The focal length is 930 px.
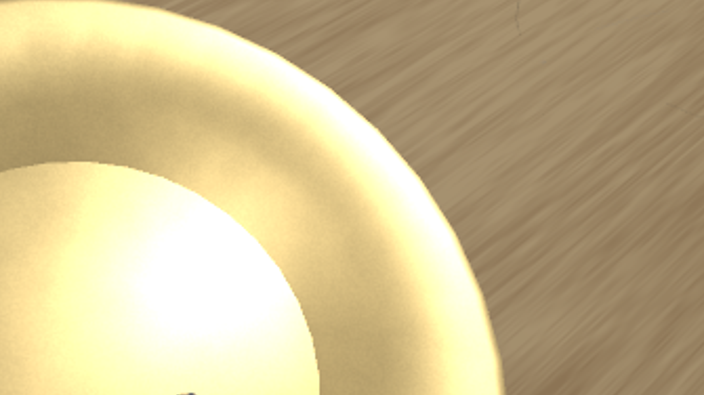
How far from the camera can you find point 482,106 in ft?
1.075

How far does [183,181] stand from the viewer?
26.9cm

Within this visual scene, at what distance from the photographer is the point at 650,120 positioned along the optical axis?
13.84 inches

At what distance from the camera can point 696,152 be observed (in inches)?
13.85

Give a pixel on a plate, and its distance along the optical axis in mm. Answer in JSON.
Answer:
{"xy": [22, 284], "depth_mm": 238}
